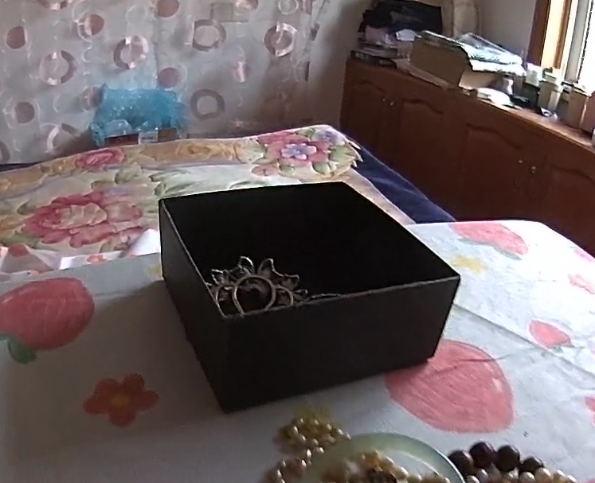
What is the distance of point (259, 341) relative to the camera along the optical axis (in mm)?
201

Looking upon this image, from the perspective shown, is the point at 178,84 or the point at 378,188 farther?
the point at 178,84

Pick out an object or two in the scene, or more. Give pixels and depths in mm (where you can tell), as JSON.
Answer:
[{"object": "silver hair comb", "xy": [255, 290], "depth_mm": 292}, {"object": "black open box", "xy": [309, 292]}]

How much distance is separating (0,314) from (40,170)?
1.10 meters

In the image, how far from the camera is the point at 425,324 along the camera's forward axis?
0.804ft

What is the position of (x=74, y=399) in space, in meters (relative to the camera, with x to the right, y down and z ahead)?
(-0.109, 0.073, 0.212)

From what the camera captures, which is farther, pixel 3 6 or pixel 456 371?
pixel 3 6

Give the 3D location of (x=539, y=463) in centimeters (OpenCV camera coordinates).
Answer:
(11.6, 9.7, 19.2)

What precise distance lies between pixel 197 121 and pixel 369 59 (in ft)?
2.74

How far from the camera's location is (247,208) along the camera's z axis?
30.9 cm

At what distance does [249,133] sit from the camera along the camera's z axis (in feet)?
7.15

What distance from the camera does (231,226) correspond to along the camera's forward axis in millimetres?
308

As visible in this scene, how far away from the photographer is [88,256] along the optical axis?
82.0 centimetres

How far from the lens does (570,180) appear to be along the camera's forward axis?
1.30 meters

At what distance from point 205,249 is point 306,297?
69mm

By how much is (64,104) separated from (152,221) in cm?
116.3

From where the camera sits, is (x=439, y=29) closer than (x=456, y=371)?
No

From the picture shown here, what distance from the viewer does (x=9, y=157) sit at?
1763 mm
